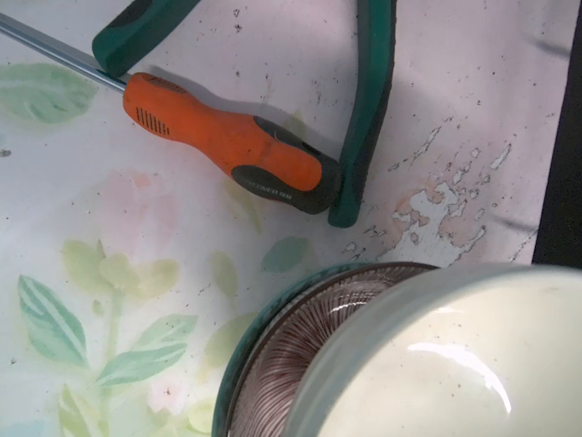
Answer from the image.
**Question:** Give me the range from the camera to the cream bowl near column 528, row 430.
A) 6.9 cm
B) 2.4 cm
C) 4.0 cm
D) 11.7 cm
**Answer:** D)

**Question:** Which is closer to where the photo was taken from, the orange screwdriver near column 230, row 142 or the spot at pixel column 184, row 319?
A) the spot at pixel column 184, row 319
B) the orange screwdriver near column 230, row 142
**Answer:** B)

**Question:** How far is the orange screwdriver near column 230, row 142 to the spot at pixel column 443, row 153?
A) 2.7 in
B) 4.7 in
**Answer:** B)

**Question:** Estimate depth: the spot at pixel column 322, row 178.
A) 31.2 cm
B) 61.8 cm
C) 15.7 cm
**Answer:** C)

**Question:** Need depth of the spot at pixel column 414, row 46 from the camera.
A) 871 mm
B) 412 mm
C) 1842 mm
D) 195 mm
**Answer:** D)

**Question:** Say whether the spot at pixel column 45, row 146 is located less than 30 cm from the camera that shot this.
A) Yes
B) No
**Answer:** A)

